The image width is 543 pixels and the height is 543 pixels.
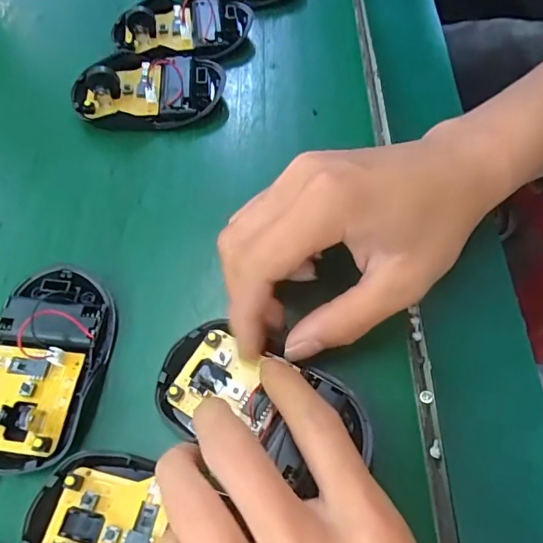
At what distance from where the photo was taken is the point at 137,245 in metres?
0.27

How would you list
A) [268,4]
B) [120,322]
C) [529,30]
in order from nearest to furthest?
[120,322]
[268,4]
[529,30]

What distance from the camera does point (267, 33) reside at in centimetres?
35.5

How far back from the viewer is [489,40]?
0.53 metres

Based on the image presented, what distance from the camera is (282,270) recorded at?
197 mm

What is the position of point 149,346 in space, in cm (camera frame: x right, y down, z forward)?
(-6.1, 3.7, 23.7)

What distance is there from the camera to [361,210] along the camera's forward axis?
192 mm

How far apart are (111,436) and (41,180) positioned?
17.0cm

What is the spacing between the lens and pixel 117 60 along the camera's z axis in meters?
0.32

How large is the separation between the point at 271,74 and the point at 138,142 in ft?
0.34

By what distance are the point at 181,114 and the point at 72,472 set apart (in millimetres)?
212

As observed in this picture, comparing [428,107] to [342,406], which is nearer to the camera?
[342,406]

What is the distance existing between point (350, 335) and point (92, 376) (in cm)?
12.0

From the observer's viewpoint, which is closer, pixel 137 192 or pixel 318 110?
pixel 137 192

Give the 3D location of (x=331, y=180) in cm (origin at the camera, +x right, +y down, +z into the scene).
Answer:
(2.4, -3.6, 19.3)

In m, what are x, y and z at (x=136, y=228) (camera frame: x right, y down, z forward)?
(-0.077, -0.024, 0.274)

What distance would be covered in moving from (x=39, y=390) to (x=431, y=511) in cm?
18.1

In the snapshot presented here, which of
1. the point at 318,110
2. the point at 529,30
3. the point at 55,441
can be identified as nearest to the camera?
the point at 55,441

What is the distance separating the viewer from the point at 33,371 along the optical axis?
22.1 centimetres

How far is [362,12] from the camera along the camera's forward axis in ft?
1.23

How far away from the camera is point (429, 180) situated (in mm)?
200

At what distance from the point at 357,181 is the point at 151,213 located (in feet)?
0.44

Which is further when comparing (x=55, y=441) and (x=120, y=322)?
(x=120, y=322)
